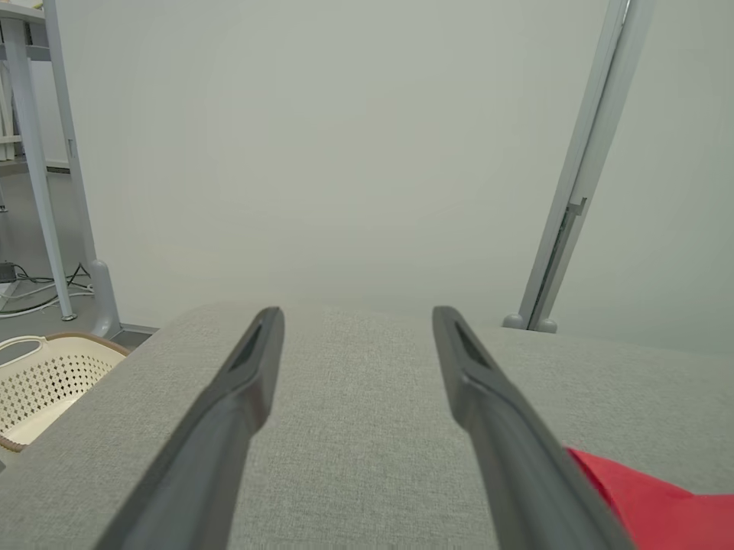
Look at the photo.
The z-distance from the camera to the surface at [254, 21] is 65.0 cm.
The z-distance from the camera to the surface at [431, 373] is 36.6 cm.
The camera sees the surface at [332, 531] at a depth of 21.3 cm.
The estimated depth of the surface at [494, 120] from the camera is 67.8 cm.
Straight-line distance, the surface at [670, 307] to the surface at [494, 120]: 54.3 cm.
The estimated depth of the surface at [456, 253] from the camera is 77.3 cm.
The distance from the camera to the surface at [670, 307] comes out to 76.3 cm.
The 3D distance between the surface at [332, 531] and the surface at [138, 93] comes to 81.8 cm.
